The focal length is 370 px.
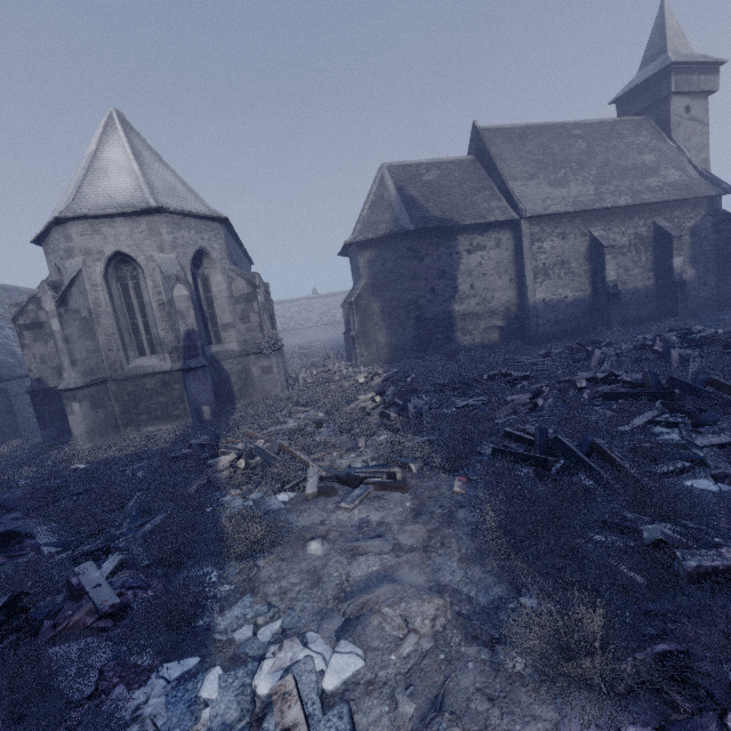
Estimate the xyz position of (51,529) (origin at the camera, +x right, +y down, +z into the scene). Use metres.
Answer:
(-5.30, 2.77, 6.18)

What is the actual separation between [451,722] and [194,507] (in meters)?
5.34

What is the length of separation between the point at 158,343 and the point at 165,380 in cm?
134

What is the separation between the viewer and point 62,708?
9.84 feet

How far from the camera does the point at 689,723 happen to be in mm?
2184

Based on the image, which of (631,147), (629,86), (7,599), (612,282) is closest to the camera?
(7,599)

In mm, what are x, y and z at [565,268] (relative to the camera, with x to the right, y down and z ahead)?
(11132, -5360, 20297)

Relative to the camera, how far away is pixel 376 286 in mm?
20516

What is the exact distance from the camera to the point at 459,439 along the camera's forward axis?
24.6ft

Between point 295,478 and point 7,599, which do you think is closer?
point 7,599

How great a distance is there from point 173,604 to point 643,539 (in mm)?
5068

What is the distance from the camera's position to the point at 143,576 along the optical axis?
5043 mm

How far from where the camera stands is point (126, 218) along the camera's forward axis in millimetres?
11938

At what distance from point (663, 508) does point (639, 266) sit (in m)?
22.3

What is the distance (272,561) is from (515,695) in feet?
10.1

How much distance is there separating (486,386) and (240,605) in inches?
369

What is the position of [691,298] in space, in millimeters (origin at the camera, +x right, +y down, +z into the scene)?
(19754, -4048, 22141)

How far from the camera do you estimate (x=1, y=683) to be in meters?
3.27

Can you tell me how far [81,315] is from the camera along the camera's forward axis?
11.6 m

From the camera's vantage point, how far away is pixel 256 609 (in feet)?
13.2

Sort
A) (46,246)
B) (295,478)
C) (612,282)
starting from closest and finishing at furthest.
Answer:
(295,478)
(46,246)
(612,282)

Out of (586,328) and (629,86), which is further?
(629,86)

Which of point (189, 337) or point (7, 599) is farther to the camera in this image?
point (189, 337)
